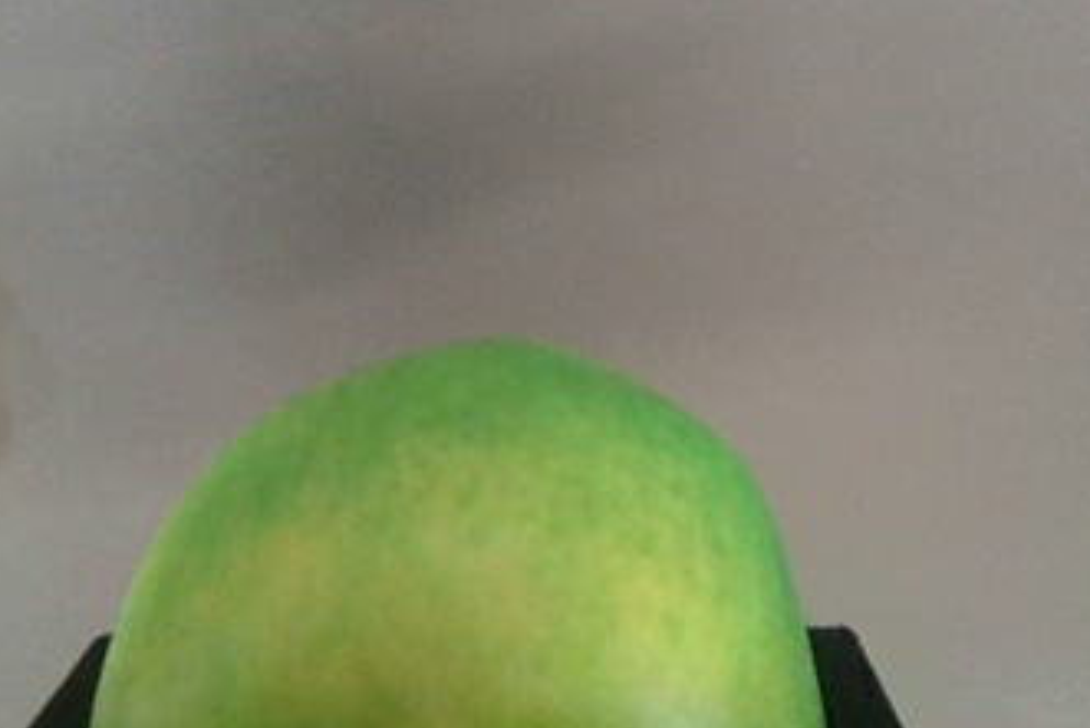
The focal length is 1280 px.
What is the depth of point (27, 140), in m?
0.41
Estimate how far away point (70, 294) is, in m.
0.45
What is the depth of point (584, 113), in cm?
38.5
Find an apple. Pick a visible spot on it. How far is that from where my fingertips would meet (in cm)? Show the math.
Where the fingertips would meet: at (476, 670), depth ≈ 16.4 cm
Apple: at (462, 713), depth ≈ 11.0 cm
Forward = object depth - fingertip depth = 11.0 - 16.4 = -5.4 cm
Right of the fingertips ≈ 0.2 cm
Down from the fingertips ≈ -1.6 cm
Distance = √(forward² + right² + down²) = √((-5.4)² + 0.2² + (-1.6)²) = 5.6 cm
